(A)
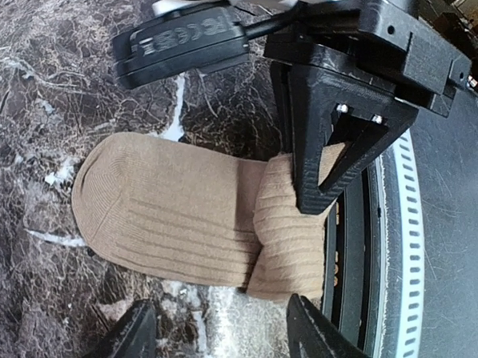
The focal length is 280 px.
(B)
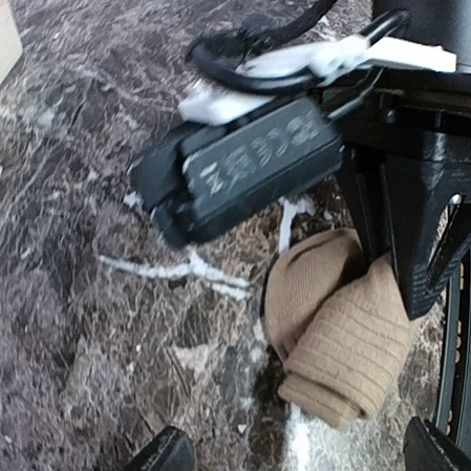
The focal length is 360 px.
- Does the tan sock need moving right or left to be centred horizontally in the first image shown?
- right
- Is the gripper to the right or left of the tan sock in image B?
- left
